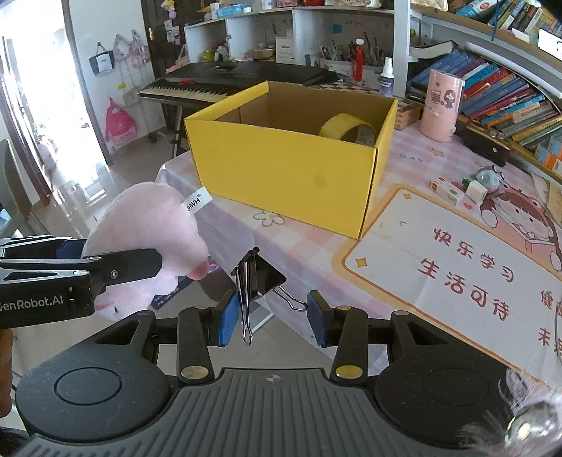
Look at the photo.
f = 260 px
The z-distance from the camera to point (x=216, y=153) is 321mm.
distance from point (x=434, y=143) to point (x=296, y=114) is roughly 328mm
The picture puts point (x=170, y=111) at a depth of 2282mm.
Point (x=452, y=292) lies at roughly 236mm from the camera.
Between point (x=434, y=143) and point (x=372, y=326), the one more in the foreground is point (x=372, y=326).
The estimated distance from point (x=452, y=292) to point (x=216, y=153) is 331mm.
